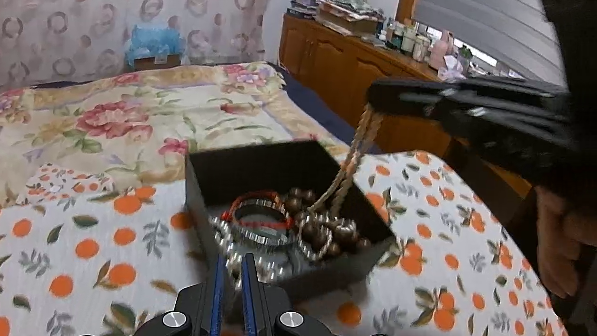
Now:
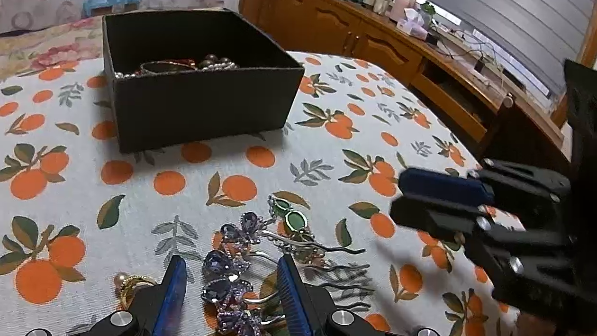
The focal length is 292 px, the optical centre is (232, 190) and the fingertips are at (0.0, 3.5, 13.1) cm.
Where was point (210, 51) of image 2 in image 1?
[293, 182]
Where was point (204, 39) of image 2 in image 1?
[286, 168]
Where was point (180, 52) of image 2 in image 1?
[263, 182]
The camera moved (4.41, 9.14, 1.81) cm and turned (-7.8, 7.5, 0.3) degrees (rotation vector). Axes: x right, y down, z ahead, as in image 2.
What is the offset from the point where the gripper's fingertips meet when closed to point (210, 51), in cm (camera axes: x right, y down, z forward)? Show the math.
Match in image 1: (293, 182)
Lens distortion: too large to triangulate
Estimated depth ≈ 27.0 cm
Right of the camera ≈ -2.3 cm
Down from the camera ≈ -14.0 cm
Offset = (right, down, depth) - fingertips = (-2.3, -14.0, 27.0) - (0.0, 3.5, 13.1) = (-2.3, -17.5, 13.9) cm
Is that point where the fingertips would close? no
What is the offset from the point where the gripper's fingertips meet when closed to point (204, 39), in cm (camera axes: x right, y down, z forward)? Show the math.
Match in image 1: (286, 168)
Lens distortion: too large to triangulate
Estimated depth ≈ 25.9 cm
Right of the camera ≈ -2.8 cm
Down from the camera ≈ -14.8 cm
Offset = (right, down, depth) - fingertips = (-2.8, -14.8, 25.9) - (0.0, 3.5, 13.1) = (-2.8, -18.3, 12.8) cm
Is that point where the fingertips would close? no
